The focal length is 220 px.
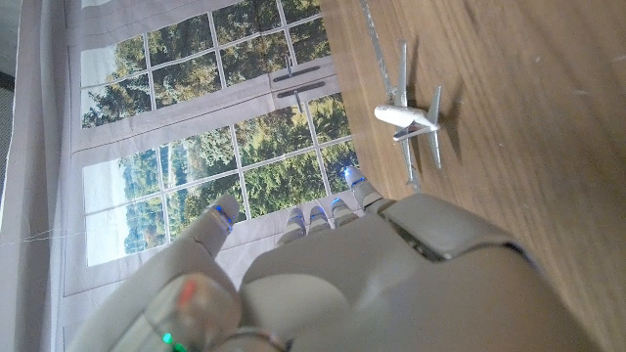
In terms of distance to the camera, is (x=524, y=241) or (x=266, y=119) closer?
(x=524, y=241)

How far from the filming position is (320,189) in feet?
1.719

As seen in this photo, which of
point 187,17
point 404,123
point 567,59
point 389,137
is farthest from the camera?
point 187,17

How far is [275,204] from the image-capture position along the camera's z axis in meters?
0.522

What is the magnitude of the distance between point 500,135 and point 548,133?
2.6 centimetres

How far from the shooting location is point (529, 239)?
126 millimetres

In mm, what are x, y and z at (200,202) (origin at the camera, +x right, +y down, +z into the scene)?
(-262, 49, 531)

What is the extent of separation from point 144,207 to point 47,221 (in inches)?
9.39

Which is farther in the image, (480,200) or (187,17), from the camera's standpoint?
(187,17)

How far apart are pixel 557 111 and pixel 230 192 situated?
53.0 centimetres

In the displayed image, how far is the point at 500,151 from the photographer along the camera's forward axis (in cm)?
13.3

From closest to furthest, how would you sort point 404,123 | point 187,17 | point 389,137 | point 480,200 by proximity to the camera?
point 480,200, point 404,123, point 389,137, point 187,17

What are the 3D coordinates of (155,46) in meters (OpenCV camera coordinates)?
(-0.434, -0.351, 0.622)

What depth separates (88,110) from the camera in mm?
594

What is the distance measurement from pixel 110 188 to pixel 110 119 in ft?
0.575

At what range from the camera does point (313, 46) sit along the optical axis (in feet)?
1.920

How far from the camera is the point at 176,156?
55.5 centimetres

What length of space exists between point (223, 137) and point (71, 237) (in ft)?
1.380

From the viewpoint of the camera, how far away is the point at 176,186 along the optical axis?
54.1 cm

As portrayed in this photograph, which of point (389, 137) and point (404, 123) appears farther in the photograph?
point (389, 137)

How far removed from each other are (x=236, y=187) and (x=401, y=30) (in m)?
0.442

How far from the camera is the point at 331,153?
53.8cm

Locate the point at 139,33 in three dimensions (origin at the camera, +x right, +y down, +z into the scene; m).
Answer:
(-0.488, -0.391, 0.634)
